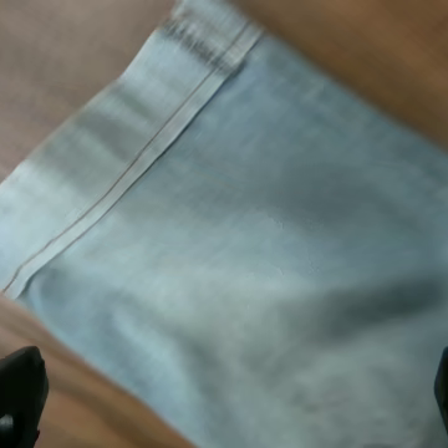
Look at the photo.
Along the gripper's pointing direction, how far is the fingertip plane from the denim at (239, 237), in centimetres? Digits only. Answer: 10.8
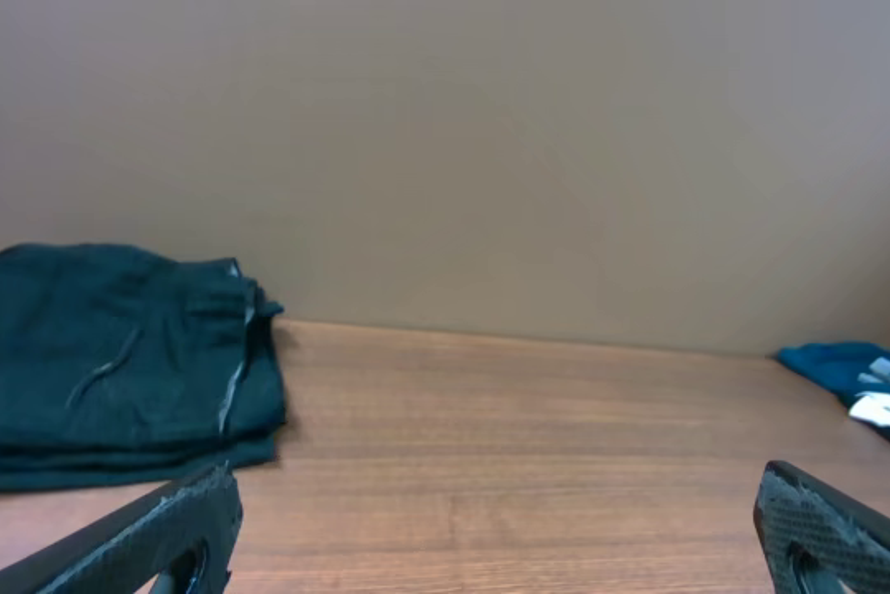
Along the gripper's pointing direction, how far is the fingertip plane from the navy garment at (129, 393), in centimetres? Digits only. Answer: 25.0
